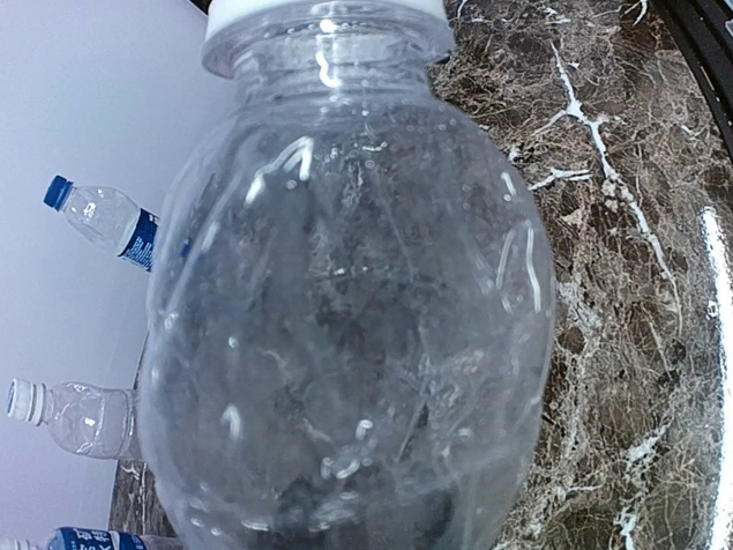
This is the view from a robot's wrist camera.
From the camera's point of view, is the surface at (x=36, y=280) more than 90 centimetres away?
no
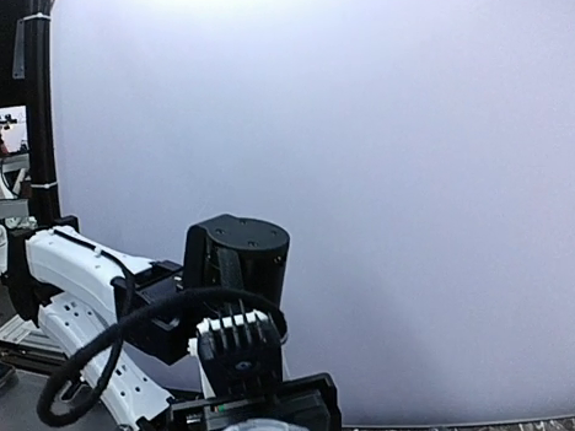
From the camera's point of view, is the surface at (x=234, y=251) more than 50 centimetres away?
no
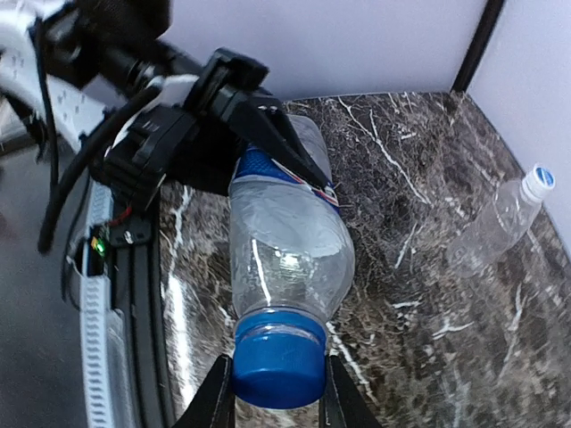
From the camera's point of view, is the surface at (x=158, y=361) more than 50 centimetres away?
no
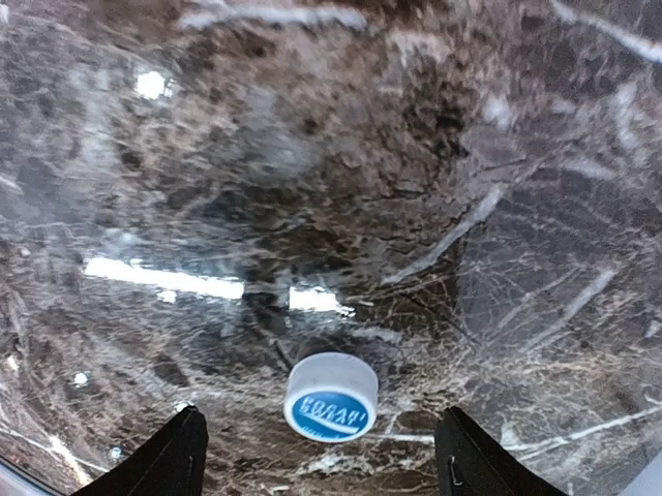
From the camera's point of view, is the surface at (x=111, y=135) more than 21 centimetres away?
no
